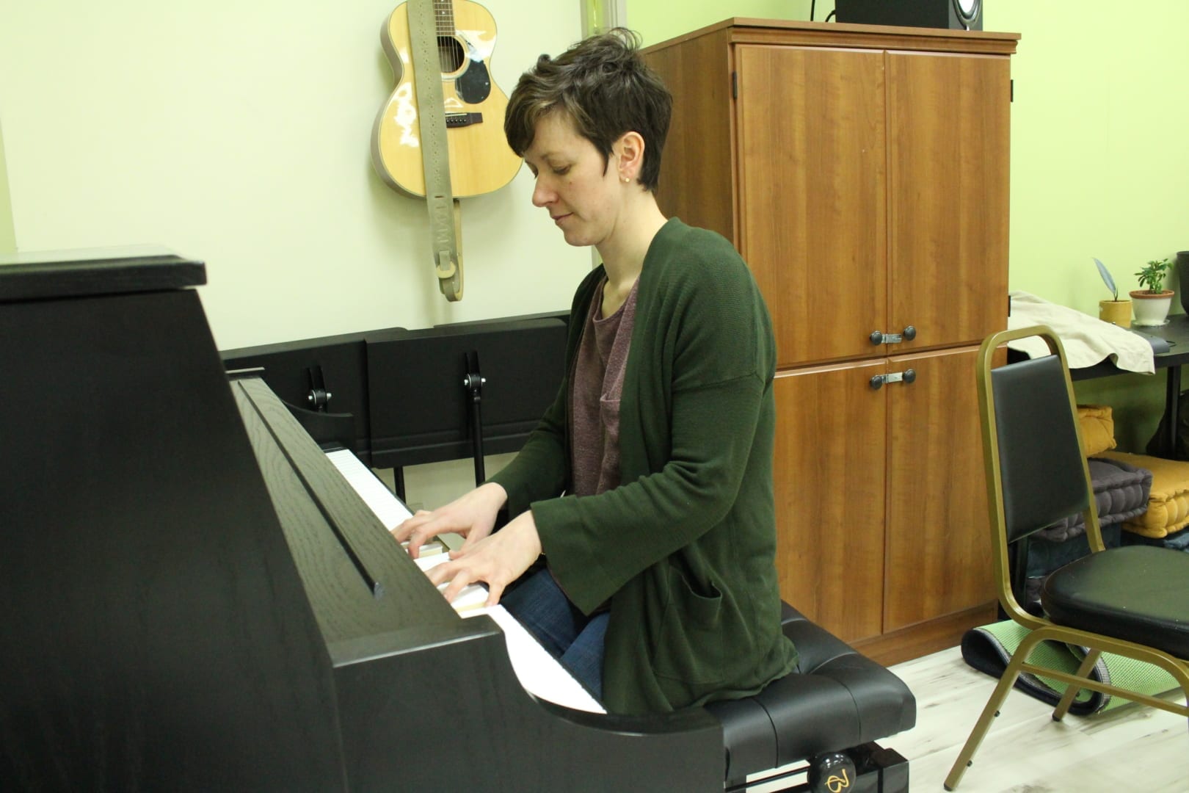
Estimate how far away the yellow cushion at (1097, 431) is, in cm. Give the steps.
Opposite edges: (1093, 405), (1099, 454)
Real size: about 14.3 cm
Size in pixels = sqrt((1099 - 1093)^2 + (454 - 405)^2) = 49 px
Focal length: about 970 px
Distance = focal length * real size / size in pixels = 970 * 14.3 / 49 = 283.1 cm
